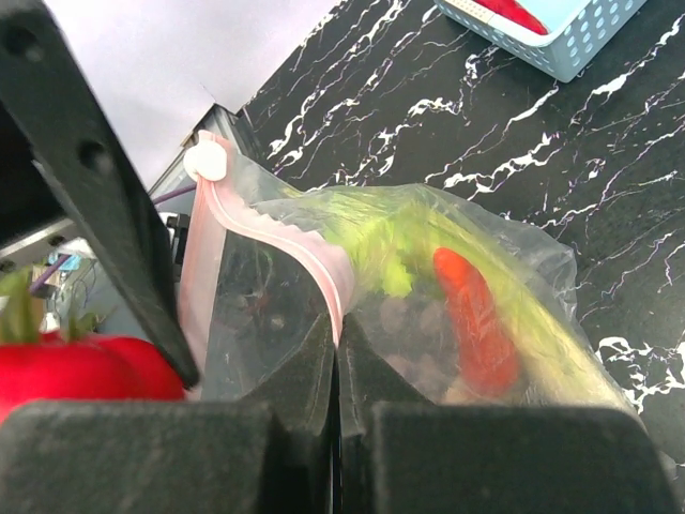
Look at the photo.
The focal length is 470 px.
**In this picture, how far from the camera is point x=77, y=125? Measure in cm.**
13.4 cm

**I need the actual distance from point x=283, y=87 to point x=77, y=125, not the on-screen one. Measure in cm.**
59.0 cm

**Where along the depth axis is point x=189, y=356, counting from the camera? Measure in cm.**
15.5 cm

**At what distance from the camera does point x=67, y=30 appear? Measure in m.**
0.587 m

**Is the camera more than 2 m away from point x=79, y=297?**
no

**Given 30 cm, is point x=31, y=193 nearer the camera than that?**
yes

